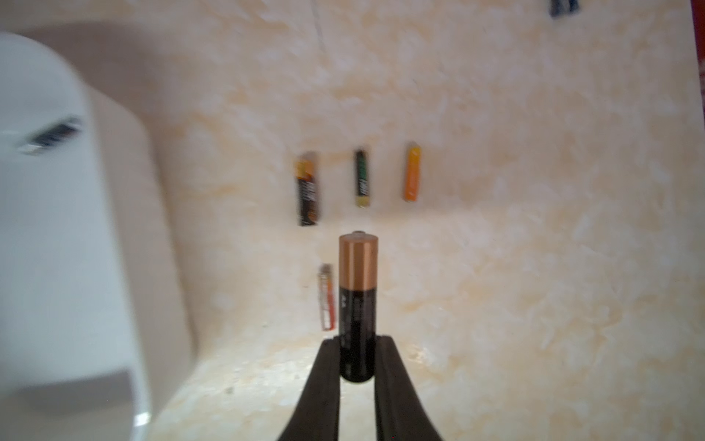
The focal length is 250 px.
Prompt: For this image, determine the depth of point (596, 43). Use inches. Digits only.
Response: 8.9

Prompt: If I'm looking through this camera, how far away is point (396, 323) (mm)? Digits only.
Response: 211

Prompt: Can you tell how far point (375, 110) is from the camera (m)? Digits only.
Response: 0.213

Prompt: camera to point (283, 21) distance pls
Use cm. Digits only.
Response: 21.1

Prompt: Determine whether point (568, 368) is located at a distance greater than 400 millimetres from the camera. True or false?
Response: false

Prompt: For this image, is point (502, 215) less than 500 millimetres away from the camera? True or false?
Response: true

